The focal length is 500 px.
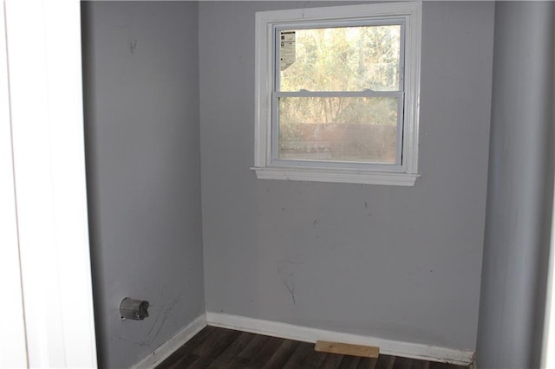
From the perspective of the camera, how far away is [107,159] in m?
2.54

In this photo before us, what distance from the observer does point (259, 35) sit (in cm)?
319

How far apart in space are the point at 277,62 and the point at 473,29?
1.18m

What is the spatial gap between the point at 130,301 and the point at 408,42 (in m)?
2.12

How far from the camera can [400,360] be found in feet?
9.98

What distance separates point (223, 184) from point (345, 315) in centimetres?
117

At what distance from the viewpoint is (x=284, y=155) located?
130 inches

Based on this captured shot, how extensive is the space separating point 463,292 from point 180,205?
1.80m

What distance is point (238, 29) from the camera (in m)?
3.25

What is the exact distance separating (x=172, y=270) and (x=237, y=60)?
4.62ft

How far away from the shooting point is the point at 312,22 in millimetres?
3113

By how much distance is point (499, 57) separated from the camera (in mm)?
2457

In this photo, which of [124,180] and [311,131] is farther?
[311,131]

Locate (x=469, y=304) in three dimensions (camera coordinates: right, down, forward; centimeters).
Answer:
(113, 71, 296)

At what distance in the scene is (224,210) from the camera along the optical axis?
340cm

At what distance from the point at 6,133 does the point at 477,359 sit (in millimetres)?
2843

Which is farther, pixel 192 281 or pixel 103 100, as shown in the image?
pixel 192 281

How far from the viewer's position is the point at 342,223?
316 centimetres

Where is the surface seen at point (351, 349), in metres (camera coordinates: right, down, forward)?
(0.46, 1.03, 3.13)

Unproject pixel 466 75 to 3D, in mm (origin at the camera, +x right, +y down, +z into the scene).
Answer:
(1065, -612, 2828)
